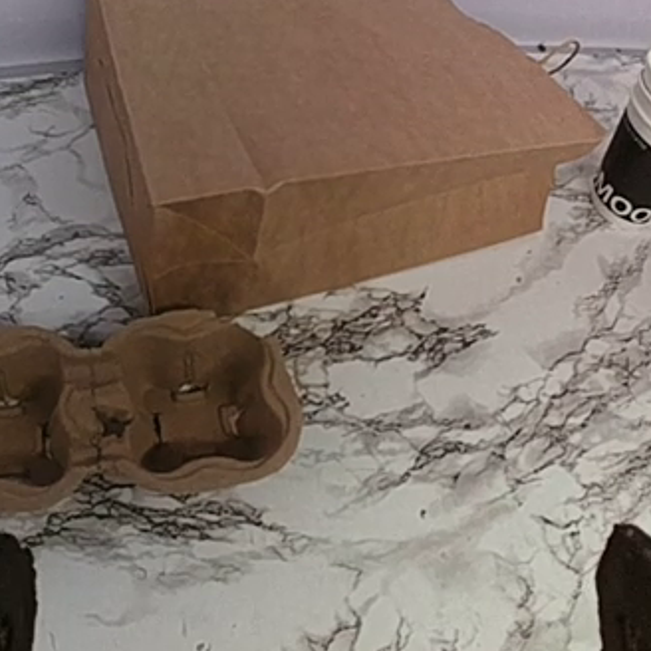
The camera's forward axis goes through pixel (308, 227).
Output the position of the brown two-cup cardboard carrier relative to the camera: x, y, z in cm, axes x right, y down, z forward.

-10.7, 9.2, 32.2

